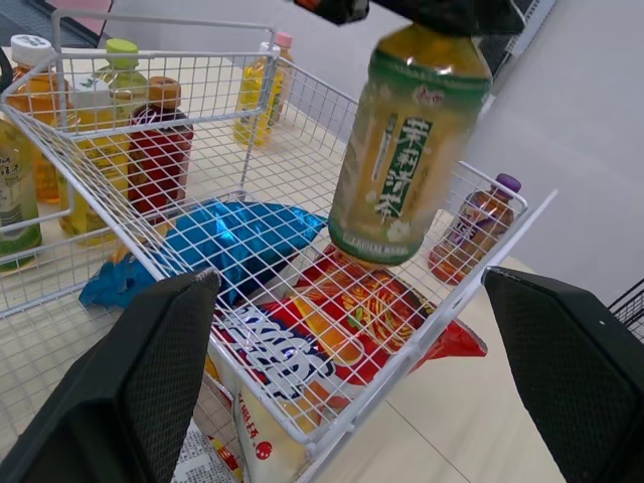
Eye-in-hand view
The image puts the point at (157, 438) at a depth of 0.065 m.
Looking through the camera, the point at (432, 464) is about 0.321 m away.
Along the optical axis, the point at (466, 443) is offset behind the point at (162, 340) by 0.281 m.
